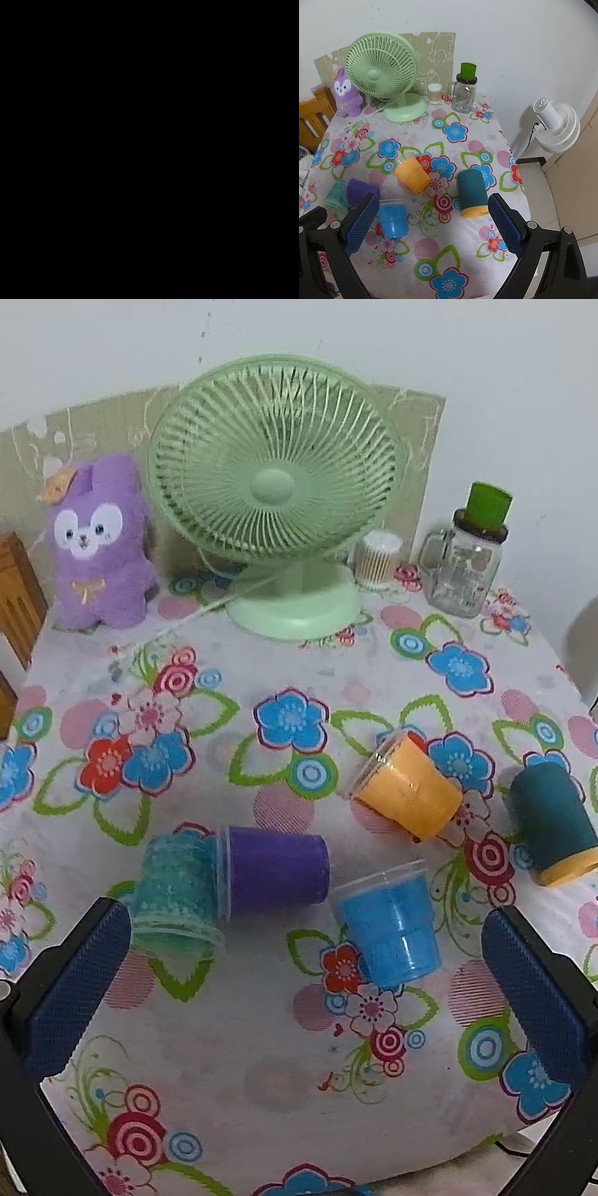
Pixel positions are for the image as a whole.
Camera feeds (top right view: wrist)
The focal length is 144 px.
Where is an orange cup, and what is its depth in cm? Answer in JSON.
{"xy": [411, 174], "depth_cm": 32.2}
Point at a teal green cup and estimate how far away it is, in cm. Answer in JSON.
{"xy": [335, 196], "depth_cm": 28.0}
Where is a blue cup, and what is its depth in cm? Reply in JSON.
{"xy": [392, 217], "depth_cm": 27.0}
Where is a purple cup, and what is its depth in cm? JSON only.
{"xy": [361, 190], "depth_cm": 29.6}
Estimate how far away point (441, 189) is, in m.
0.359
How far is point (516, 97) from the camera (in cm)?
61.4
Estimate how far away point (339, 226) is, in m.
0.065
